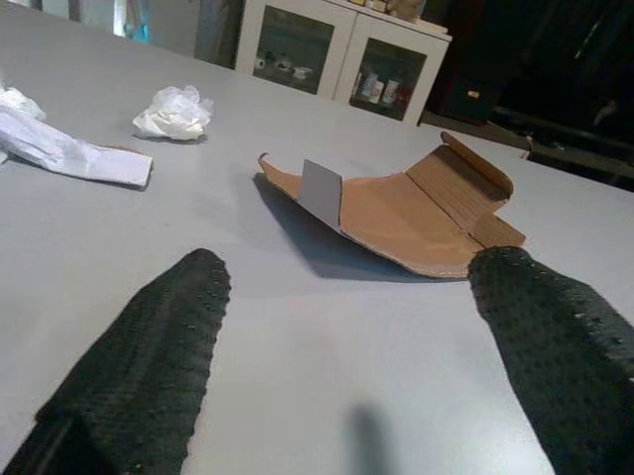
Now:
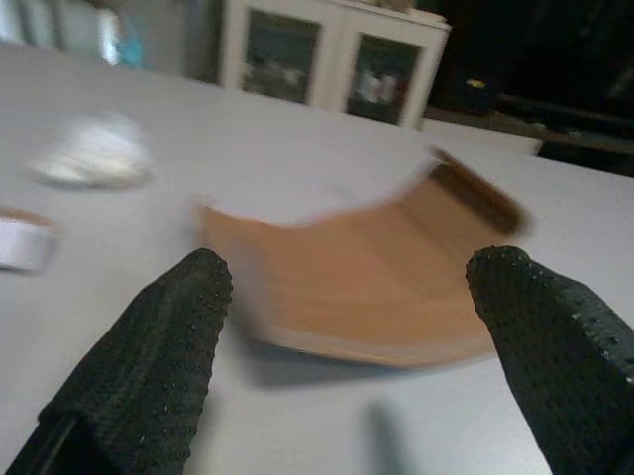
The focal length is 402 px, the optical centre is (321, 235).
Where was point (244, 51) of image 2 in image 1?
[257, 45]
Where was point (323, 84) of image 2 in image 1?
[329, 82]
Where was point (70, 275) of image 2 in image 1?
[163, 195]
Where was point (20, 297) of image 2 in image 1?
[131, 204]
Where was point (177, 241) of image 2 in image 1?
[235, 183]
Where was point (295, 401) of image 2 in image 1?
[334, 286]
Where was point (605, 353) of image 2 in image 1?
on the gripper
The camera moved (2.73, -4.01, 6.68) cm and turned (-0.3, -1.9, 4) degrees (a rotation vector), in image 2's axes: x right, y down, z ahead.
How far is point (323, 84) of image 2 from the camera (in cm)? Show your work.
Same point in image 1: (329, 82)
Lens distortion: small
Corrected for the turn = (329, 82) rotated by (0.3, 1.9, -4) degrees = (332, 79)
Parallax in x = 332 - 323 = 9 px, too small to triangulate
Depth ≈ 119.1 cm
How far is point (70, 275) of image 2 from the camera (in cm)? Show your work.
Same point in image 1: (163, 195)
Lens distortion: small
Corrected for the turn = (163, 195) rotated by (0.3, 1.9, -4) degrees = (176, 204)
Parallax in x = 176 - 70 = 106 px
Pixels from centre = 176 - 321 = -145 px
Depth = (focal length · move right - pixels from centre · move ahead) / parallax = (402 · 2.73 - (-145) · 6.68) / 106 = (1097.46 - (-968.6)) / 106 = 2066.06 / 106 = 19.5 cm
